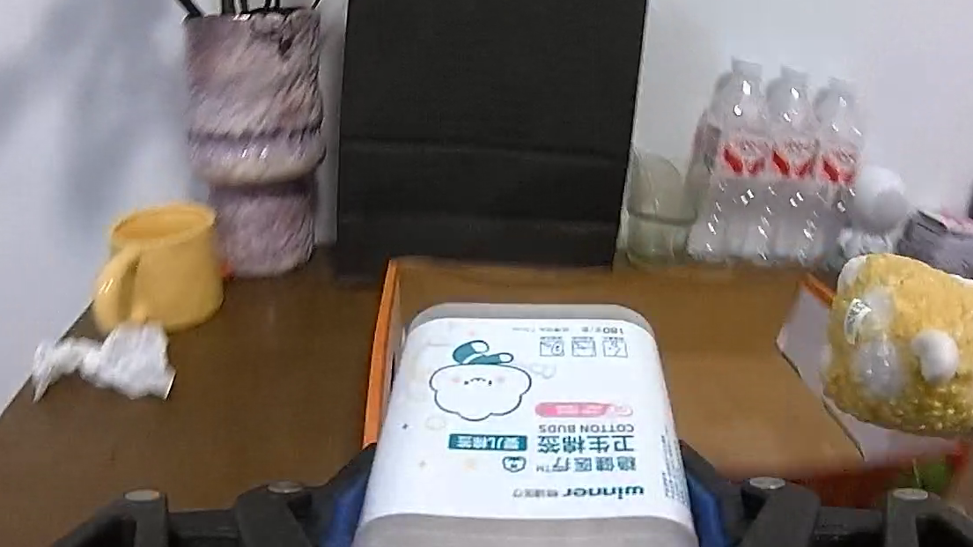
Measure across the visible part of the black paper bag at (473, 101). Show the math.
True size: about 24.8 cm
Endpoints: (342, 91), (633, 114)
Apparent size = sqrt((633 - 342)^2 + (114 - 91)^2) = 292 px
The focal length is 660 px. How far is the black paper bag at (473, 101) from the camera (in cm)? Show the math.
Depth = focal length * true size / apparent size = 660 * 24.8 / 292 = 56.1 cm
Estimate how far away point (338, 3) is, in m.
0.574
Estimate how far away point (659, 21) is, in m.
0.635
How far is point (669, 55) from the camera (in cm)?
65.2
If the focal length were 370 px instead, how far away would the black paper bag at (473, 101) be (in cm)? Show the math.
Depth = focal length * true size / apparent size = 370 * 24.8 / 292 = 31.4 cm
